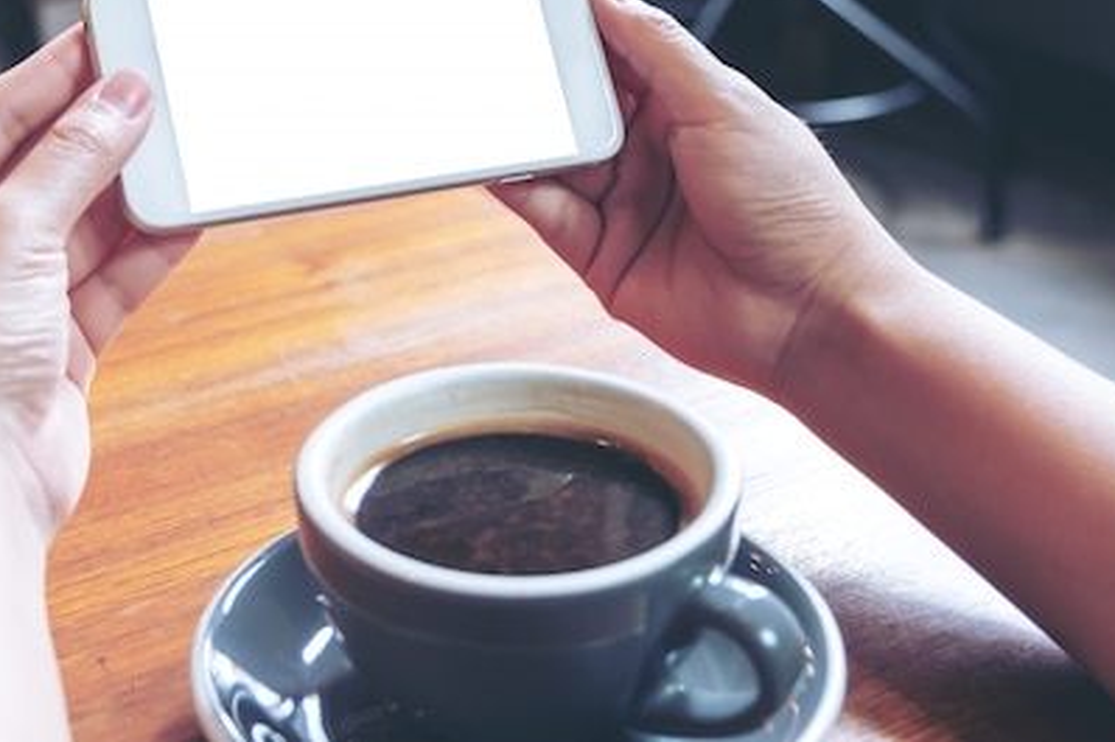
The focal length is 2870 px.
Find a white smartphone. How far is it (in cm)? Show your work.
Pixel: (354, 74)
Endpoints: (102, 68), (600, 51)
Apparent size = sqrt((600 - 102)^2 + (68 - 51)^2) = 498 px
Actual size ≈ 13.7 cm
Distance from the camera = focal length * actual size / apparent size = 2870 * 13.7 / 498 = 79.0 cm
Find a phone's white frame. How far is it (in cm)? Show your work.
Pixel: (163, 155)
Endpoints: (102, 71), (600, 54)
Apparent size = sqrt((600 - 102)^2 + (71 - 54)^2) = 498 px
Actual size ≈ 13.5 cm
Distance from the camera = focal length * actual size / apparent size = 2870 * 13.5 / 498 = 77.8 cm
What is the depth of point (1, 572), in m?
0.659
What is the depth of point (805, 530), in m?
0.758
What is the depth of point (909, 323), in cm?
76.0
